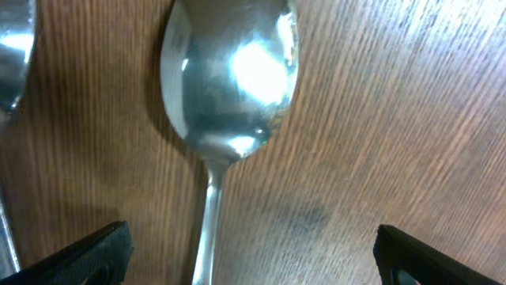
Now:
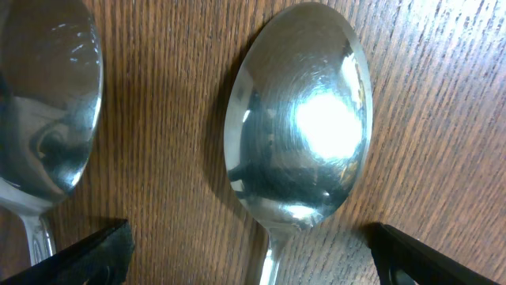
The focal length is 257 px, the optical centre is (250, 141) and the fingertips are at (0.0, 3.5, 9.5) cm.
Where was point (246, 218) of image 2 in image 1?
[191, 157]
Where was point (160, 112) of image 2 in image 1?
[102, 49]
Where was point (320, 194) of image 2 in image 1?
[253, 132]
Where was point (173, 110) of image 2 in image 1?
[115, 47]
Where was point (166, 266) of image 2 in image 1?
[117, 206]
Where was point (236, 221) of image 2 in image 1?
[182, 160]
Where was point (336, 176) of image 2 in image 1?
[266, 119]
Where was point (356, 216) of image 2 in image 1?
[292, 156]
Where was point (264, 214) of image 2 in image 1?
[206, 151]
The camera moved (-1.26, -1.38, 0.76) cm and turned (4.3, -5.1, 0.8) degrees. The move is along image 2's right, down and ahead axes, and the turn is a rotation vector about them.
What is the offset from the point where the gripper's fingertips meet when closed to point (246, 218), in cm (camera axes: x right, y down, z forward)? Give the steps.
Match in image 1: (191, 157)
Lens distortion: small
Without the rotation = (191, 157) rotated by (-4.3, 5.1, -0.8) degrees = (215, 177)
Shift in y = 177 - 218 = -41 px
Pixels from centre = 177 - 141 = 36 px
Depth = (focal length · move down - pixels from centre · move ahead) / shift = (257 · (-1.38) - 36 · 0.76) / (-41) = (-354.66 - 27.36) / (-41) = -382.02 / (-41) = 9.3 cm
Right of the camera = (x - centre x) · depth / focal length = (246 - 250) · 9.3 / 257 = -0.1 cm
Down from the camera = (y - centre y) · depth / focal length = (218 - 141) · 9.3 / 257 = 2.8 cm
Offset = (right, down, depth) - fingertips = (-0.1, 2.8, 9.3) - (0.0, 3.5, 9.5) = (-0.1, -0.7, -0.2) cm
Would the fingertips close on that exact spot? yes
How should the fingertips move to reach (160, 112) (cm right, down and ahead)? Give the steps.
Match in image 1: (102, 49)
Lens distortion: small
Without the rotation = (102, 49) rotated by (-4.3, 5.1, -0.8) degrees = (133, 76)
Shift in y = 76 - 112 = -36 px
Pixels from centre = 76 - 141 = -65 px
Depth = (focal length · move down - pixels from centre · move ahead) / shift = (257 · (-1.38) - (-65) · 0.76) / (-36) = (-354.66 - (-49.4)) / (-36) = -305.26 / (-36) = 8.5 cm
Right of the camera = (x - centre x) · depth / focal length = (160 - 250) · 8.5 / 257 = -3.0 cm
Down from the camera = (y - centre y) · depth / focal length = (112 - 141) · 8.5 / 257 = -1.0 cm
Offset = (right, down, depth) - fingertips = (-3.0, -1.0, 8.5) - (0.0, 3.5, 9.5) = (-3.0, -4.5, -1.0) cm
Would the fingertips close on that exact spot? no
